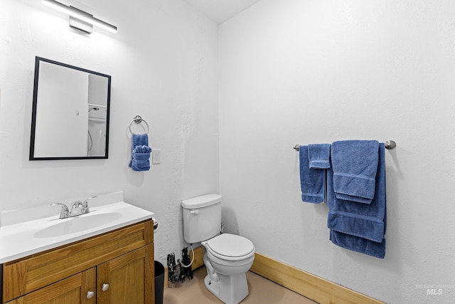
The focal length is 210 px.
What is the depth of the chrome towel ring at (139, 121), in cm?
168.5
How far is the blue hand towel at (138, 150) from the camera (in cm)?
163.8
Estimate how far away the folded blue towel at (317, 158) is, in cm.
159.9
